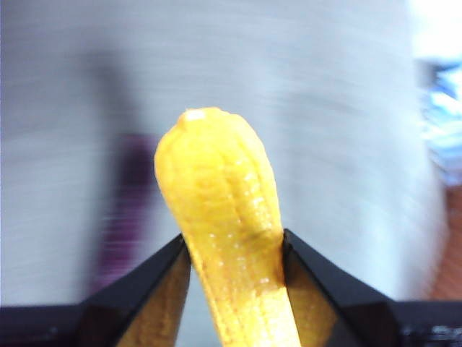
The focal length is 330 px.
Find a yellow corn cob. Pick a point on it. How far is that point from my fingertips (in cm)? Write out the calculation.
Where the fingertips would meet: pixel (236, 240), depth ≈ 13.3 cm
Yellow corn cob: pixel (214, 171), depth ≈ 10.5 cm
Ahead = object depth - fingertip depth = 10.5 - 13.3 = -2.8 cm
Right of the fingertips ≈ -0.7 cm
Down from the fingertips ≈ -2.8 cm
Total distance = √(ahead² + right² + down²) = √((-2.8)² + (-0.7)² + (-2.8)²) = 4.0 cm
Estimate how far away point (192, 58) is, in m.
0.338
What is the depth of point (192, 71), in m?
0.339
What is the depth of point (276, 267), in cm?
12.2
